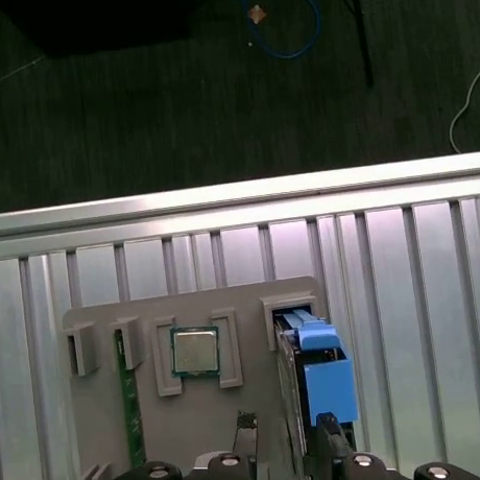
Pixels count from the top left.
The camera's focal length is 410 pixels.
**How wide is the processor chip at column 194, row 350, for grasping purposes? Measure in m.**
0.035

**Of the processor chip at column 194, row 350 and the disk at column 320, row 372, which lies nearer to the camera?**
disk

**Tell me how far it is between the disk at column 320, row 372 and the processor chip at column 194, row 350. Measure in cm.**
15.7

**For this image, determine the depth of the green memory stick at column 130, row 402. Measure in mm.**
304

